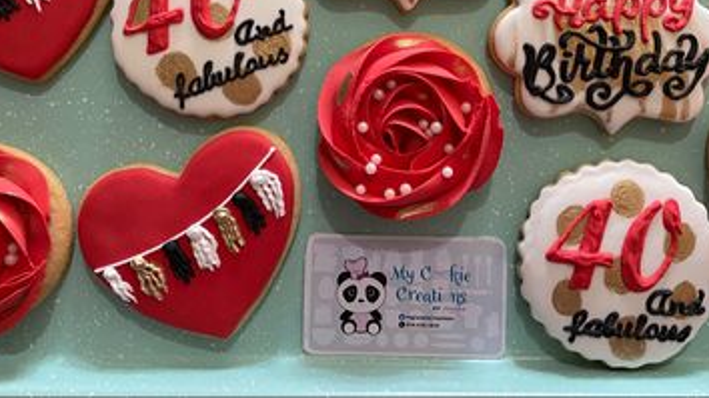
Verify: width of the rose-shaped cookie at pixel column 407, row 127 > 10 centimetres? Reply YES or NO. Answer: NO
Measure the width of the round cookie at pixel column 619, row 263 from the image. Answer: approx. 8.6 centimetres
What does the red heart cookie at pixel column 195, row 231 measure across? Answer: approx. 9.4 centimetres
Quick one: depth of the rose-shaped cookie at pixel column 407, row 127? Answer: approx. 61.3 centimetres
